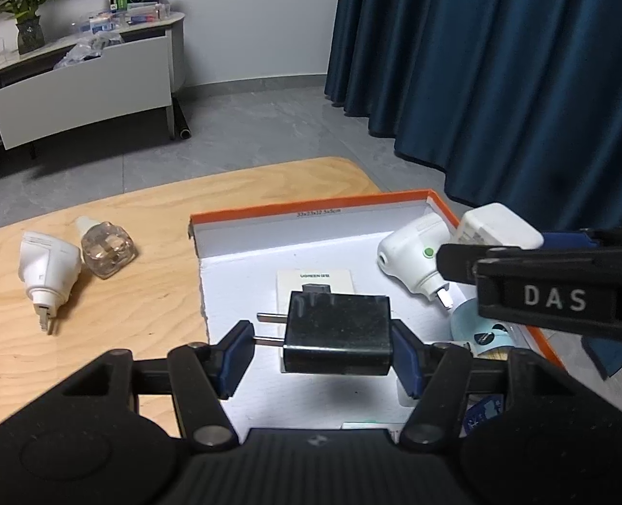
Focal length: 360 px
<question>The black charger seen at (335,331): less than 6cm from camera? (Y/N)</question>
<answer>N</answer>
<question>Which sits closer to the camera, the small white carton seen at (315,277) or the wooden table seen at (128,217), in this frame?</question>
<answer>the small white carton</answer>
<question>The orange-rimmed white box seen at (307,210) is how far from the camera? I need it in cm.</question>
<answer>30.8cm</answer>
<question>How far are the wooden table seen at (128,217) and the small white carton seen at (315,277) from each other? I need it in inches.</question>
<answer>8.5in</answer>
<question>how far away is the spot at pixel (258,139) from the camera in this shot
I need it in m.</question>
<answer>1.254m</answer>
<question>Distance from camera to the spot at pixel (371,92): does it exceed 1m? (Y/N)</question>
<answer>Y</answer>
